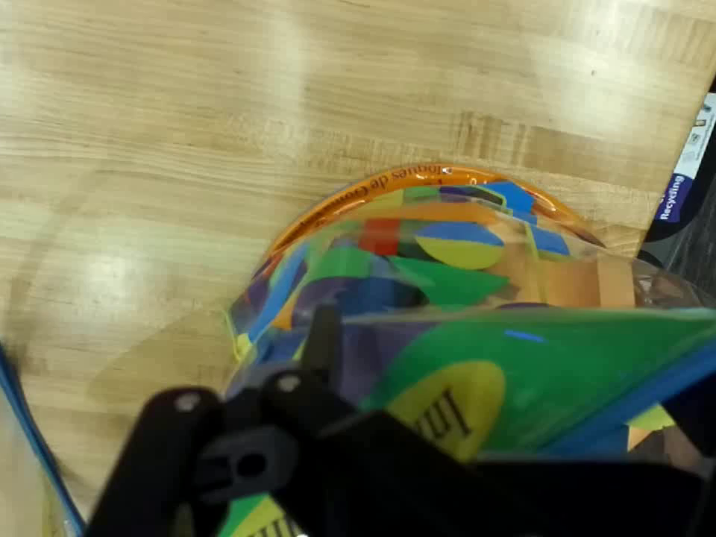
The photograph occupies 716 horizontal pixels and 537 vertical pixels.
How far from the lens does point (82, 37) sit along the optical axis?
307 mm

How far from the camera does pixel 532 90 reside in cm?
32.0

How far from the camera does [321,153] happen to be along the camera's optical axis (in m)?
0.335

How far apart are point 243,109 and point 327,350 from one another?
23.1 centimetres

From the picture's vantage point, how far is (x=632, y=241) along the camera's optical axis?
36.1cm

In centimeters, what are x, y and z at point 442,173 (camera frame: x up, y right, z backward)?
(5.7, 5.1, -32.7)

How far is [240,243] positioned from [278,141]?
7.2 centimetres

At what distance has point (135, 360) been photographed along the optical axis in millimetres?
398

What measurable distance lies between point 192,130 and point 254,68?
0.171ft

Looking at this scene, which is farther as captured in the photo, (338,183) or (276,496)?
(338,183)

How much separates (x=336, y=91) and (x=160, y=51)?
98mm

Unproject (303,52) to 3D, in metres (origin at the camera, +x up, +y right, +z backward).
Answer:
(0.121, -0.030, -0.311)

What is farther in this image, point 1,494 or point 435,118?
point 1,494

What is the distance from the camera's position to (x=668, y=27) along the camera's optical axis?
306 mm

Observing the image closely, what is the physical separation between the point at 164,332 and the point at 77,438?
0.118 metres

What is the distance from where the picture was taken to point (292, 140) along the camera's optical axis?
13.06 inches

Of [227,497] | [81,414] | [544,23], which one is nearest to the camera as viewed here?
[227,497]

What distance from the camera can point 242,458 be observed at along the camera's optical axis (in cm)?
11.1

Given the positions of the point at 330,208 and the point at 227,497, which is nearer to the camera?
the point at 227,497

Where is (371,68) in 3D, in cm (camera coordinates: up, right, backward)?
(11.5, 0.8, -31.4)

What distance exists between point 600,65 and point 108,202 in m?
0.308

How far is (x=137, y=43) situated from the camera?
308 mm

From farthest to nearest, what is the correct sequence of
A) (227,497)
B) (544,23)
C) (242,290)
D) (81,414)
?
(81,414)
(242,290)
(544,23)
(227,497)
